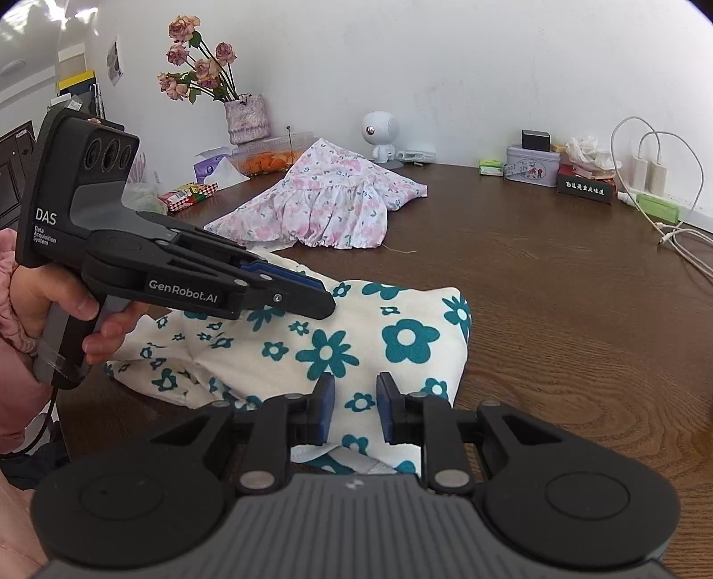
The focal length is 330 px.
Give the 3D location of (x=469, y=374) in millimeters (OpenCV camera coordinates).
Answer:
(74, 47, 205)

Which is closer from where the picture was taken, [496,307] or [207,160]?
[496,307]

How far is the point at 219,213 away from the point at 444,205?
16.54 inches

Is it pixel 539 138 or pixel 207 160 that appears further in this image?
pixel 207 160

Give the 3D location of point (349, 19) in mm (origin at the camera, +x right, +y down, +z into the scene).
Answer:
(-16, -694, 597)

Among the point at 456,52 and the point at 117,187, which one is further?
the point at 456,52

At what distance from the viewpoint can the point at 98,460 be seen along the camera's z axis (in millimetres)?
49

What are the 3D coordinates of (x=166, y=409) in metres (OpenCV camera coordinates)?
(-0.141, 0.079, 0.209)

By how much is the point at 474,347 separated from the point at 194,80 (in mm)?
1112

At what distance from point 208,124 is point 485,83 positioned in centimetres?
117.1

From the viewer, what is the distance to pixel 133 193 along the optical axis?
0.646 meters

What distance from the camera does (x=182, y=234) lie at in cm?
19.6

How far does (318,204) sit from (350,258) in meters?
0.101

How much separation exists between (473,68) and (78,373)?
2.531ft

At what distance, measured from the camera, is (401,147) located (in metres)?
0.730

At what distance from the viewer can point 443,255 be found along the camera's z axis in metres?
0.338

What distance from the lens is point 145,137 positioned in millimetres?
1645

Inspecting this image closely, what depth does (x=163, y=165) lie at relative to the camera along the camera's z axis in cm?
166.2

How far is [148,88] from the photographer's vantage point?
4.499 ft

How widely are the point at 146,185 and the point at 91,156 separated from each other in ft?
2.404

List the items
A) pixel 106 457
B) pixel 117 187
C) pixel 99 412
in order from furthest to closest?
pixel 99 412
pixel 117 187
pixel 106 457

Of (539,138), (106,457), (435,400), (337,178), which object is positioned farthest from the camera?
(539,138)

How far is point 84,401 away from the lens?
0.221m
